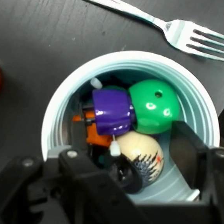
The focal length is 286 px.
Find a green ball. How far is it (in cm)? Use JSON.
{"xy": [155, 106], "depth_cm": 16.1}
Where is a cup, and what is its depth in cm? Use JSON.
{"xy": [132, 56], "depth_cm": 15.6}
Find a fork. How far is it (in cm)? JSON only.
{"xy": [119, 3], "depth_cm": 26.2}
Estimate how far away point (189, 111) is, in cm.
16.4
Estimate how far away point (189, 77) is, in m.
0.153
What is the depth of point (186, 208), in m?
0.094
